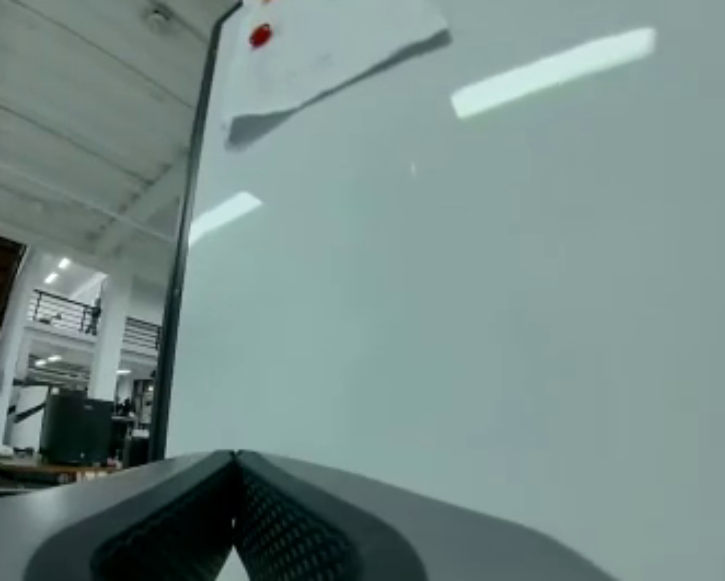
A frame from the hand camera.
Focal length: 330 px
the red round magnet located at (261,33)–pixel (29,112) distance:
206.9 cm.
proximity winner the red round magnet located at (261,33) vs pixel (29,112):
The red round magnet located at (261,33).
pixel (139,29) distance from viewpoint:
101.4 cm.
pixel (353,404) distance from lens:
13.3 cm.
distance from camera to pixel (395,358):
13.2 cm.
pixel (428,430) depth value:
11.9 cm.
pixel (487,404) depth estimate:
11.4 cm.
